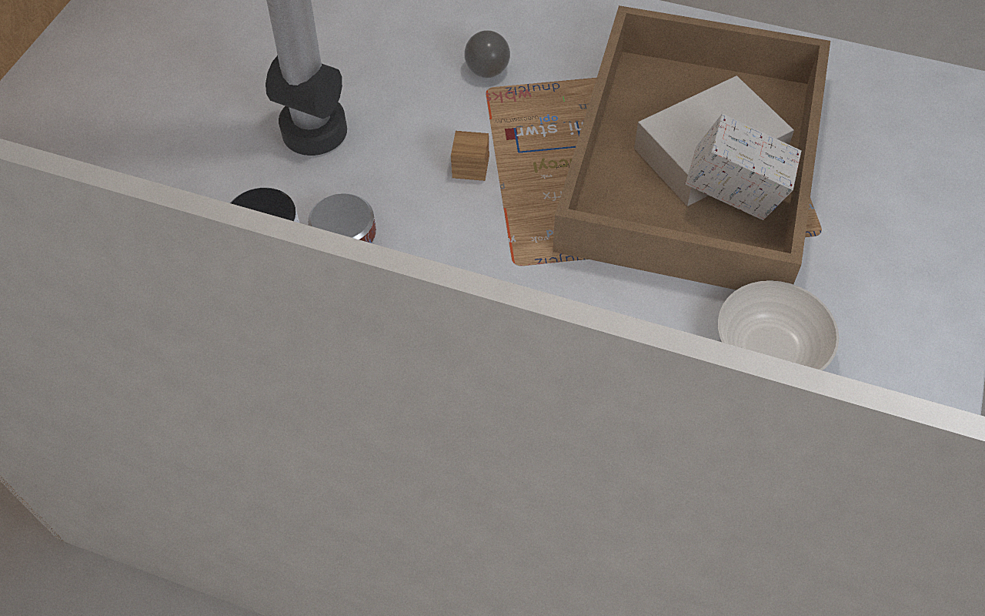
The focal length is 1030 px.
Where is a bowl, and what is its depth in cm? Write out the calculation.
Position in the image: (779, 323)
Edges: (723, 303), (838, 336)
Size in pixels = sqrt((838 - 723)^2 + (336 - 303)^2) = 120 px
Physical size: about 13.7 cm
Depth = focal length * physical size / size in pixels = 1030 * 13.7 / 120 = 117.6 cm
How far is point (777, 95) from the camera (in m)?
1.474
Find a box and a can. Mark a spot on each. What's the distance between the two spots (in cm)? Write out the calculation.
Box: at (743, 167), depth: about 125.2 cm
Can: at (345, 216), depth: about 132.1 cm
Gap across the image: about 49.9 cm
Depth gap = 132.1 - 125.2 = 6.9 cm
Total distance = sqrt(gap across the image^2 + depth gap^2) = sqrt(49.9^2 + 6.9^2) = 50.4 cm
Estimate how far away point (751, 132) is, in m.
1.280
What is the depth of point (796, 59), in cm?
145.7
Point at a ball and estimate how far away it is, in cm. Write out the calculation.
Position in the image: (487, 54)
Edges: (487, 30), (487, 77)
Size in pixels = 77 - 30 = 47 px
Physical size: about 6.5 cm
Depth = focal length * physical size / size in pixels = 1030 * 6.5 / 47 = 142.4 cm
